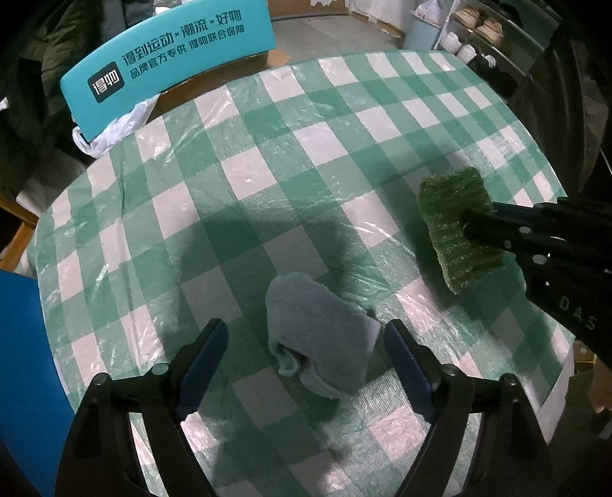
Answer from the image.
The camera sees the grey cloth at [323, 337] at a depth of 9.1 cm.
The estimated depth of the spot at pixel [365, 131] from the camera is 16.8 cm.
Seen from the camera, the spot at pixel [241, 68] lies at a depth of 29.4 cm.
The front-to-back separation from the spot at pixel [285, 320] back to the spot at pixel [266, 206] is 5.5 cm.
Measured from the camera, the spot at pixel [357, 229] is 15.2 cm away.
